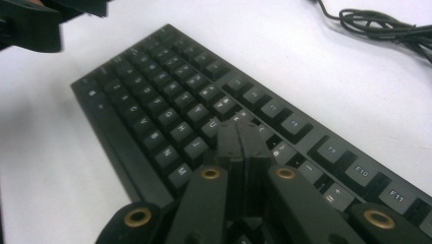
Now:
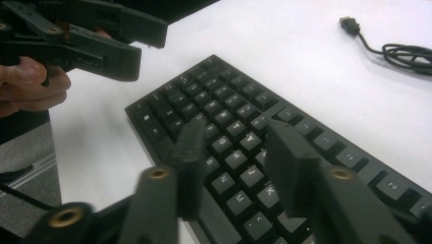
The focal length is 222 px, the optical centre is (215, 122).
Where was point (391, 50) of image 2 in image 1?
[348, 15]
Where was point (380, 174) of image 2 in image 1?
[322, 138]
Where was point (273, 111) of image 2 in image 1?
[224, 80]
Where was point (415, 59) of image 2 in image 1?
[369, 24]
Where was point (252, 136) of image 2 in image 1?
[199, 107]
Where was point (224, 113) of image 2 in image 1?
[173, 84]
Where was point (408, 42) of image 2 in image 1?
[363, 6]
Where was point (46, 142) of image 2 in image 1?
hidden
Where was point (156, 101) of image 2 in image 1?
[104, 75]
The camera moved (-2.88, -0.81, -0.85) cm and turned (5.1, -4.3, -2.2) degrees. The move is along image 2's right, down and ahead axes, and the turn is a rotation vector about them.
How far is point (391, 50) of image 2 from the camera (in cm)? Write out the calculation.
Match in image 1: (348, 15)
Lens distortion: small
Corrected for the turn = (348, 15) rotated by (-5.1, 4.3, 2.2) degrees = (370, 39)
Disparity in x = 370 - 391 = -21 px
Pixels from centre = 370 - 215 = 155 px
Depth = (focal length * move right - pixels from centre * move ahead) / disparity = (222 * (-2.88) - 155 * (-0.85)) / (-21) = (-639.36 - (-131.75)) / (-21) = -507.61 / (-21) = 24.2 cm
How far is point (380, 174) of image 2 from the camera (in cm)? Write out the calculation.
Match in image 1: (322, 138)
Lens distortion: small
Corrected for the turn = (322, 138) rotated by (-5.1, 4.3, 2.2) degrees = (344, 164)
Disparity in x = 344 - 380 = -36 px
Pixels from centre = 344 - 215 = 129 px
Depth = (focal length * move right - pixels from centre * move ahead) / disparity = (222 * (-2.88) - 129 * (-0.85)) / (-36) = (-639.36 - (-109.65)) / (-36) = -529.71 / (-36) = 14.7 cm
